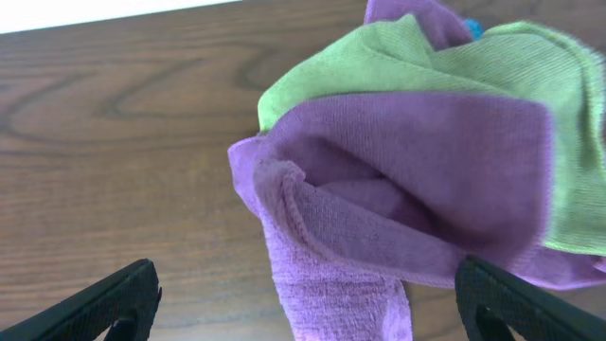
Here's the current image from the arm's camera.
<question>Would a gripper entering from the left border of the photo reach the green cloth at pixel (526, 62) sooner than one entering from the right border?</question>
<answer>no</answer>
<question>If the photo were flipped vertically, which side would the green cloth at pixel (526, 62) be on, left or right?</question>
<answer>right</answer>
